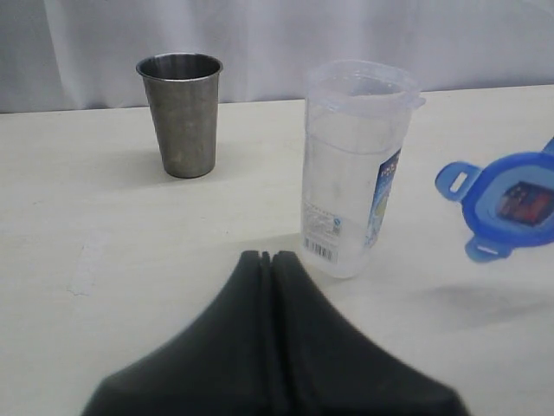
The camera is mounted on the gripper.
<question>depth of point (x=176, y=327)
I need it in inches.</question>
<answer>Close to 13.0 in.</answer>
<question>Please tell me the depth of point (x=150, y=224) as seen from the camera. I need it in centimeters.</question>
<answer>Somewhere near 43.4 cm.</answer>
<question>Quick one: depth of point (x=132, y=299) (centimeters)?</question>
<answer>Close to 35.2 cm.</answer>
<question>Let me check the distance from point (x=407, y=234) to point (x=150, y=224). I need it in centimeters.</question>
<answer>That's roughly 26.1 cm.</answer>
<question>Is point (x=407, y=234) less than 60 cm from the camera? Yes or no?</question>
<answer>yes</answer>
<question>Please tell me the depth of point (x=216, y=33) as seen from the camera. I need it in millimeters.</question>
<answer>Roughly 624 mm.</answer>
